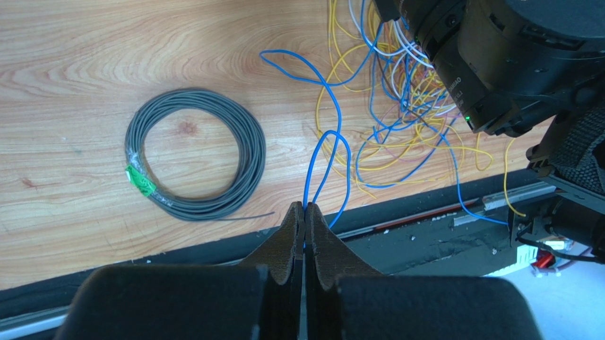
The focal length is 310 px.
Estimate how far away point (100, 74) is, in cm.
24.5
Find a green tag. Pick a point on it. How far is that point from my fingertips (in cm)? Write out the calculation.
Where the fingertips would meet: at (305, 212), depth ≈ 14.9 cm
Green tag: at (143, 184), depth ≈ 26.6 cm
Forward = object depth − fingertip depth = 26.6 − 14.9 = 11.7 cm
Right of the fingertips ≈ -14.1 cm
Down from the fingertips ≈ -0.8 cm
Total distance = √(forward² + right² + down²) = √(11.7² + (-14.1)² + (-0.8)²) = 18.3 cm
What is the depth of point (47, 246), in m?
0.263
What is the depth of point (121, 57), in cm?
24.7
